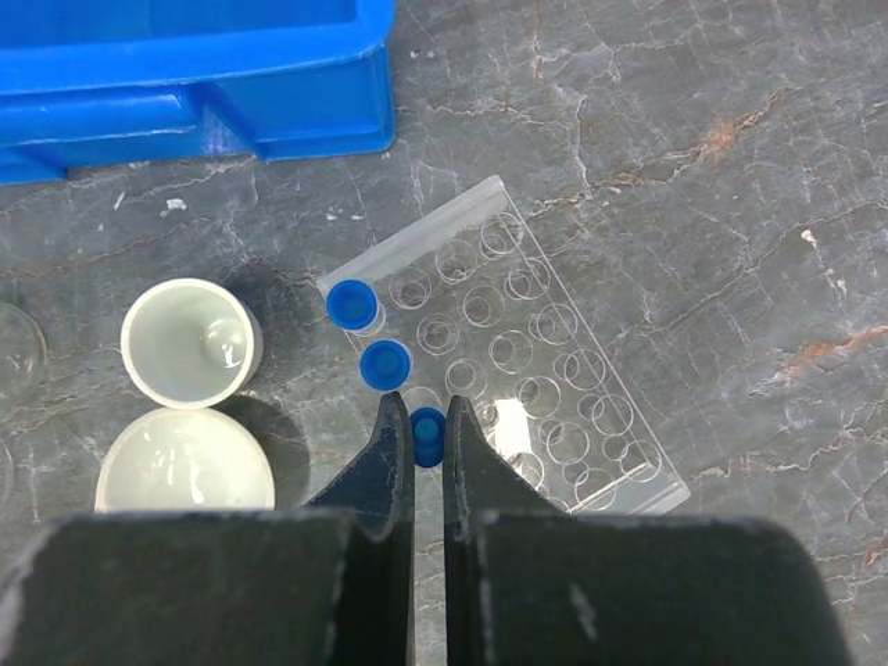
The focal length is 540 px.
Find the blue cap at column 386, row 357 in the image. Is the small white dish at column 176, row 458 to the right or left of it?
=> Left
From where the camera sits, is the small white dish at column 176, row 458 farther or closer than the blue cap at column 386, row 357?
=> Farther
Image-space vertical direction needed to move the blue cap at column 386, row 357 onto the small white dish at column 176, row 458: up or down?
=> Down
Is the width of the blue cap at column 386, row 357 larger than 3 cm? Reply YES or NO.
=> NO
